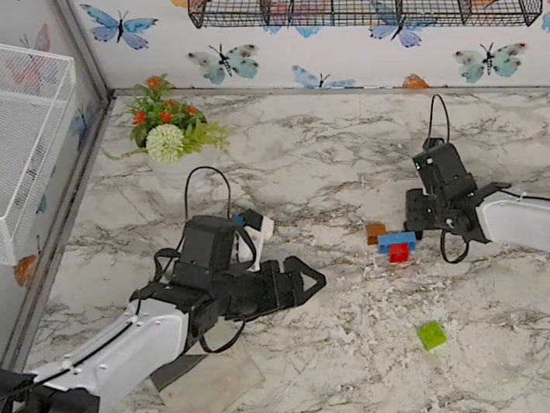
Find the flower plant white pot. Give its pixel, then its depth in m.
(176, 137), 0.940 m
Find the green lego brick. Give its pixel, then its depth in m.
(432, 335), 0.891 m
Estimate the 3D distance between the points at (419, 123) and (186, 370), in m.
0.625
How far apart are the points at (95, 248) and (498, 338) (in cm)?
68.4
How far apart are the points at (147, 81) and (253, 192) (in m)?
0.271
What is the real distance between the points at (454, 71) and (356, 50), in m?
0.215
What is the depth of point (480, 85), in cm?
126.9
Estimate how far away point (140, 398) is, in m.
0.850
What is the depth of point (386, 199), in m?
1.070
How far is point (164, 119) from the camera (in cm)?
98.5
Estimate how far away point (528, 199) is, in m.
0.693
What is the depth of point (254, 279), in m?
0.781
